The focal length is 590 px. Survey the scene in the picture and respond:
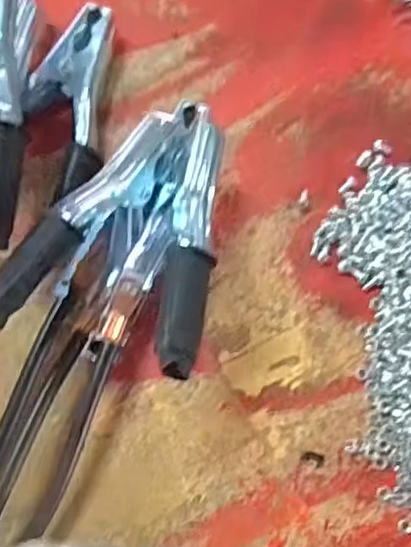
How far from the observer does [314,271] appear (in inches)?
13.93

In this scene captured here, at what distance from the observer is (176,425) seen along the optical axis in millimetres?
330

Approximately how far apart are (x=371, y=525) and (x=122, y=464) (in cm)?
14.4

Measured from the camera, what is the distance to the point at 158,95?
39.6 centimetres

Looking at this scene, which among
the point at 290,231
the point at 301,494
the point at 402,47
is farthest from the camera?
the point at 402,47

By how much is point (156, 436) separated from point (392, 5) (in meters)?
0.312

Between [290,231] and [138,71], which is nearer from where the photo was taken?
[290,231]

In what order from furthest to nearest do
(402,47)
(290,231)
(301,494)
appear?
1. (402,47)
2. (290,231)
3. (301,494)

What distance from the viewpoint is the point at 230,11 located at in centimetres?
41.5

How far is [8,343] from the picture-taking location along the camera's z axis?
35.1cm

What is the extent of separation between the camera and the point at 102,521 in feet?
1.038

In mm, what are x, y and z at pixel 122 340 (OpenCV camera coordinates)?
(-44, 38, 325)

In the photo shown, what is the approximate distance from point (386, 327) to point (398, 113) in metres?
0.141

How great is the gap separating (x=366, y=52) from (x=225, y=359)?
218 millimetres

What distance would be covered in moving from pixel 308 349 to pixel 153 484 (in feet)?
0.388

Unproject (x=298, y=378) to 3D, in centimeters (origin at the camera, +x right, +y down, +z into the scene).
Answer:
(5.4, 6.2, 33.5)

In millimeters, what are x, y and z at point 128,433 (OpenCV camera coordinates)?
(-44, 92, 331)

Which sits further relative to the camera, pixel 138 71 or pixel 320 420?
pixel 138 71

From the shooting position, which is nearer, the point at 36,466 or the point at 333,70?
the point at 36,466

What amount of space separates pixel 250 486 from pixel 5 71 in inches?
9.56

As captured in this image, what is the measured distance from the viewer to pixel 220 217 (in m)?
0.368

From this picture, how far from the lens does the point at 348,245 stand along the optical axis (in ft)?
1.155

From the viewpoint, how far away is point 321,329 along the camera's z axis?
13.54 inches
